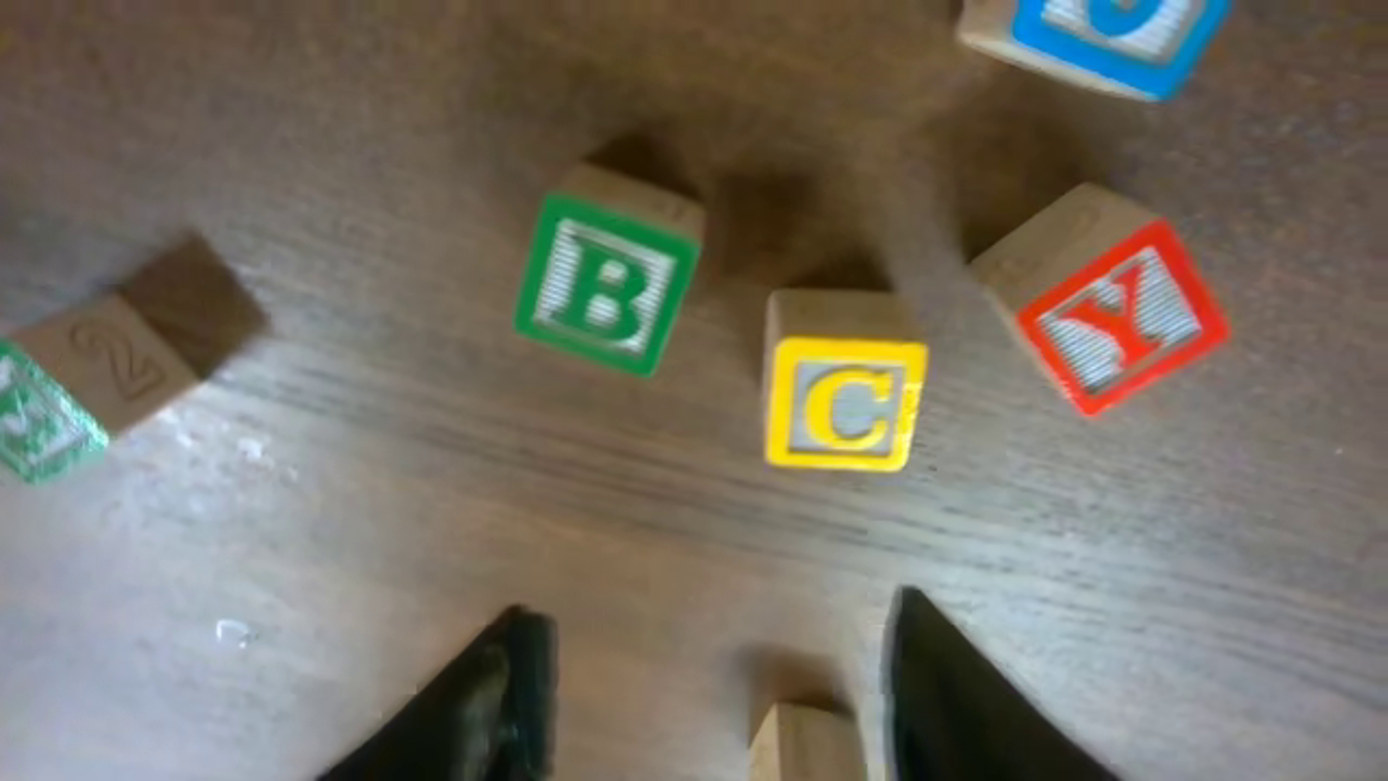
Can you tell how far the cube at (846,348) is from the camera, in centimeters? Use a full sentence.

The estimated depth of the cube at (846,348) from the camera is 13.9 cm.

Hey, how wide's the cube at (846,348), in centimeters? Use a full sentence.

To fit around the cube at (846,348), the fingers should spread 3.2 cm.

